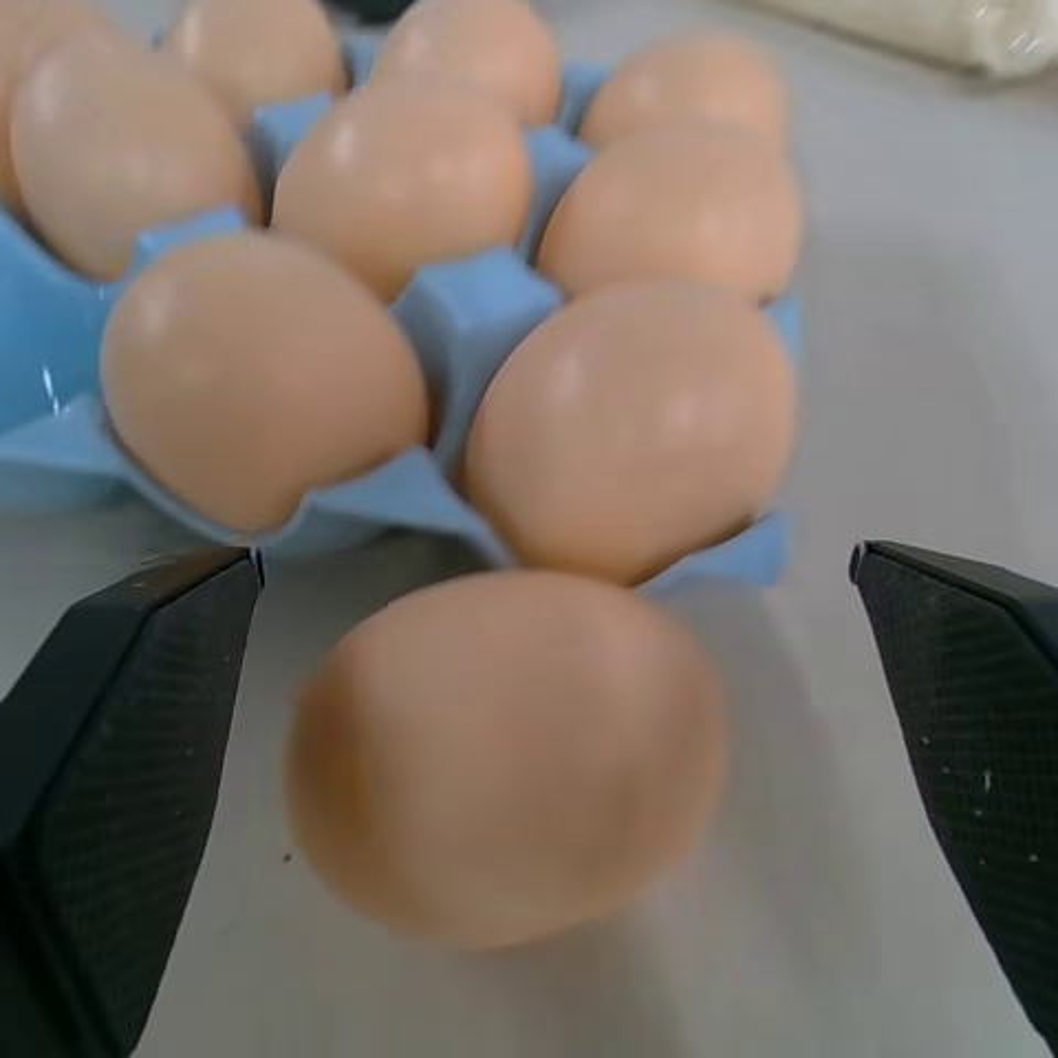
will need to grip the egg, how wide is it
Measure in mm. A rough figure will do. 44 millimeters
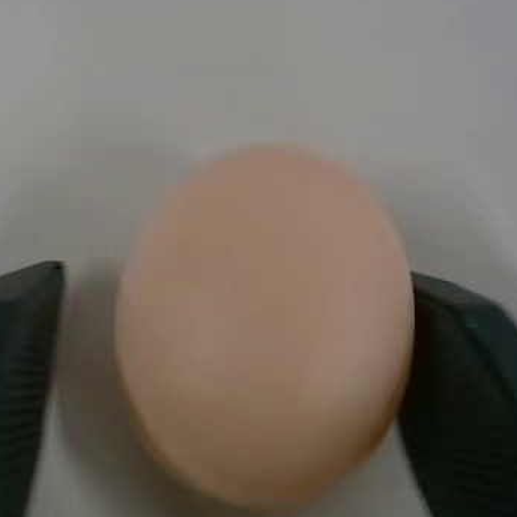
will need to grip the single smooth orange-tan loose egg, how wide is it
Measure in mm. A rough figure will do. 40 millimeters
